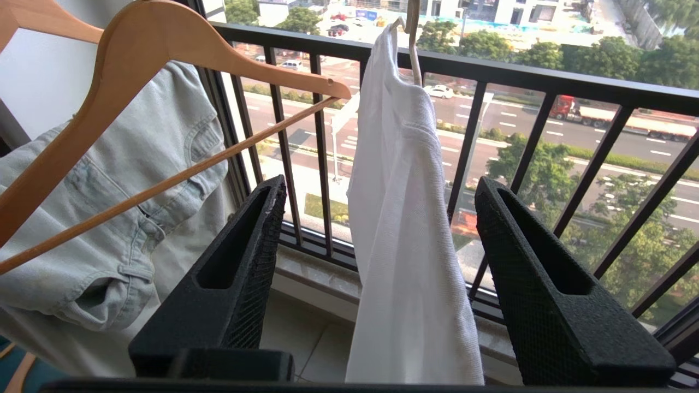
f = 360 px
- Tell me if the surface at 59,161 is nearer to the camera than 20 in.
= yep
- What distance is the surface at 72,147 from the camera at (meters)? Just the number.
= 0.263
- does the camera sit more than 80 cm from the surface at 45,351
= nope
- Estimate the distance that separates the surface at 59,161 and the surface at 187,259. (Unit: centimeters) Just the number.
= 39.5
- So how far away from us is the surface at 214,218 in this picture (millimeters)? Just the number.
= 646
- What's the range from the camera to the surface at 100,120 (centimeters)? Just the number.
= 25.6
